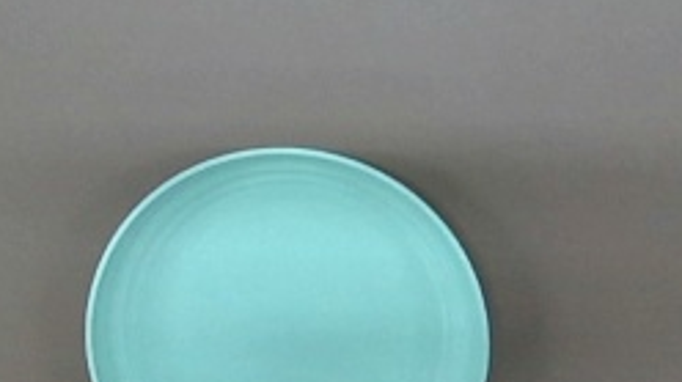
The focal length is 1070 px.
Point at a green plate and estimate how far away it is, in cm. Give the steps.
Position in the image: (287, 311)
Opposite edges: (89, 339), (488, 339)
Size in pixels = 488 − 89 = 399 px
Physical size ≈ 19.7 cm
Depth = focal length × physical size / size in pixels = 1070 × 19.7 / 399 = 52.8 cm
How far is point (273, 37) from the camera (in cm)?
51.5
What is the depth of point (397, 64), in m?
0.515
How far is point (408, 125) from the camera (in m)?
0.521
